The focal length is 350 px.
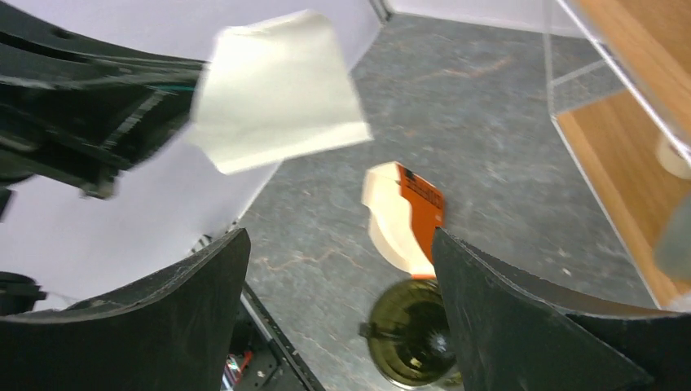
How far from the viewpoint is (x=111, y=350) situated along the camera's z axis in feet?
0.20

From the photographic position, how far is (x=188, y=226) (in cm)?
83.8

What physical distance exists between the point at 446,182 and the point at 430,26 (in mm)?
392

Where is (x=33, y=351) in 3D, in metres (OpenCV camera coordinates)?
(-0.043, 0.022, 0.049)

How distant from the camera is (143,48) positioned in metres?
0.62

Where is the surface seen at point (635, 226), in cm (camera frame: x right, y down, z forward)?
(35.0, 3.6, 41.7)

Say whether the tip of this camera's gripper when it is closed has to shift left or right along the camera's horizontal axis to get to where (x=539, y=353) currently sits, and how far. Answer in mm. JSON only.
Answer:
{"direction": "right", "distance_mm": 41}

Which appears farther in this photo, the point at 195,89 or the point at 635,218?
the point at 635,218

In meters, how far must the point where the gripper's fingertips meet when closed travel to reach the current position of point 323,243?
0.53

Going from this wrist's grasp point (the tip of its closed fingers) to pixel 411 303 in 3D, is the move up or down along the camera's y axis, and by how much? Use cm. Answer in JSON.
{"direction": "down", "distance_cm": 10.1}

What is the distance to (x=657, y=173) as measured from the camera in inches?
16.84

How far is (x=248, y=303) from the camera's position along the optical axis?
69.8 cm

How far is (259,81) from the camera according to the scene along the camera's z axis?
193 mm

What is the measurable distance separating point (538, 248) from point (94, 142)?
501mm

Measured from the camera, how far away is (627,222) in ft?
1.39

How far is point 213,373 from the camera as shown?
108mm

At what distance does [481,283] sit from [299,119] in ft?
0.52

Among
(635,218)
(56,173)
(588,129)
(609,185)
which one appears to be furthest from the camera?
(588,129)

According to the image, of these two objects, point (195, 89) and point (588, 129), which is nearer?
point (195, 89)

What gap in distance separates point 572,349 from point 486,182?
0.53 metres

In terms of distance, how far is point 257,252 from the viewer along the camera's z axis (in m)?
0.75

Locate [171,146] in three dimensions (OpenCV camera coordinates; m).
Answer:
(-0.362, -0.105, 0.732)

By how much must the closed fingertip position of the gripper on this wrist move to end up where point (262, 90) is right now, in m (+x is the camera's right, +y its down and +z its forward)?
(-0.044, -0.078, 0.048)

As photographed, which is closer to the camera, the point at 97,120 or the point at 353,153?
the point at 97,120

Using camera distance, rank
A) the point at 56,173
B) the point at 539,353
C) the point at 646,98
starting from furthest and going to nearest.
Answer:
1. the point at 646,98
2. the point at 56,173
3. the point at 539,353

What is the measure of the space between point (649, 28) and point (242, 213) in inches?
30.78

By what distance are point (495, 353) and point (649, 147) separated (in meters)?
0.51
